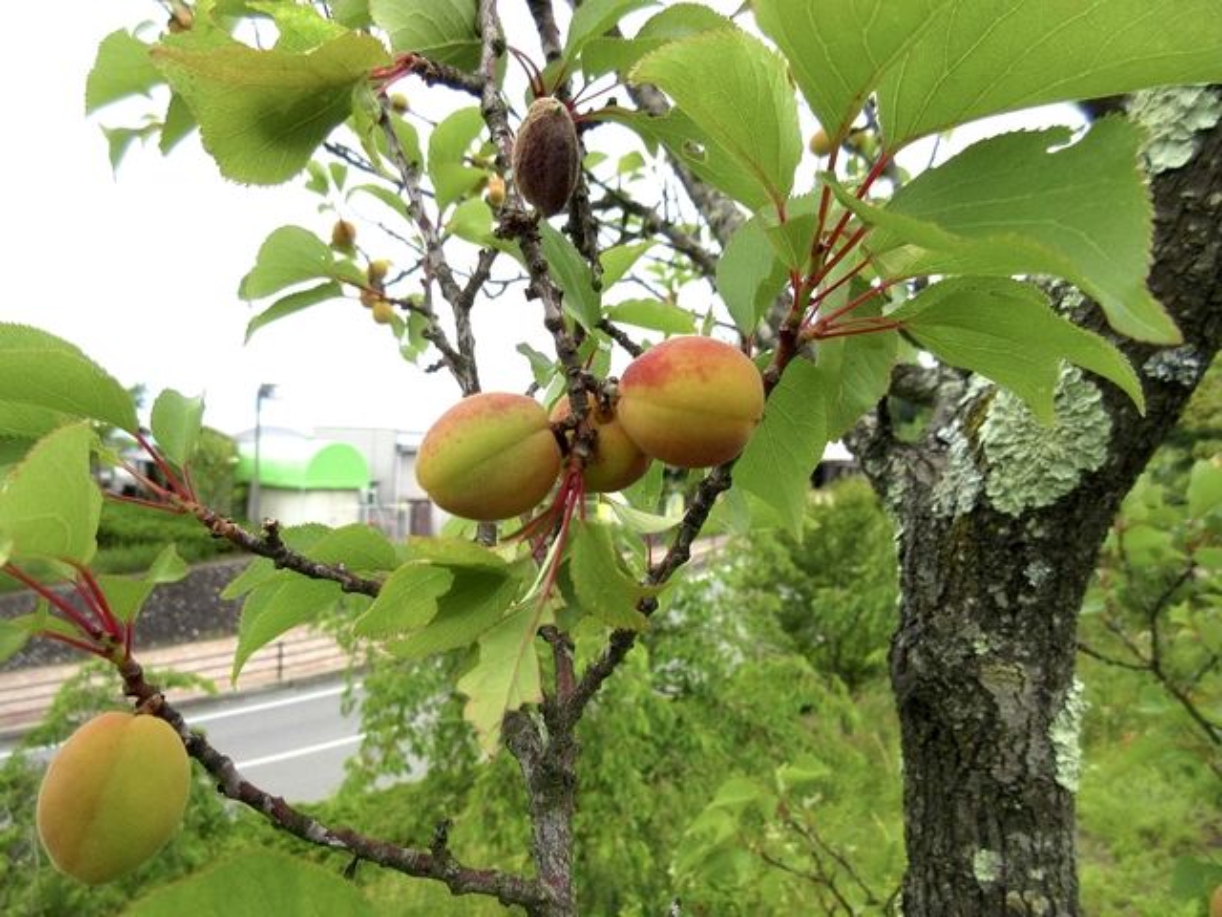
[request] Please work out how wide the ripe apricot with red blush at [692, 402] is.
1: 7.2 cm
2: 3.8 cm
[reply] 2: 3.8 cm
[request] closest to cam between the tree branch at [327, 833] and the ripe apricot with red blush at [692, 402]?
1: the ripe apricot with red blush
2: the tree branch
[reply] 1: the ripe apricot with red blush
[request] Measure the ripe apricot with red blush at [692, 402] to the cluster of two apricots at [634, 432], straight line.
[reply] 1.9 cm
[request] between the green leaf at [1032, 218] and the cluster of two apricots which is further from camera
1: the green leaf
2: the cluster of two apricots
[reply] 2: the cluster of two apricots
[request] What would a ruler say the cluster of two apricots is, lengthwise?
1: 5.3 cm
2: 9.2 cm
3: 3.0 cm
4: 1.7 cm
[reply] 2: 9.2 cm
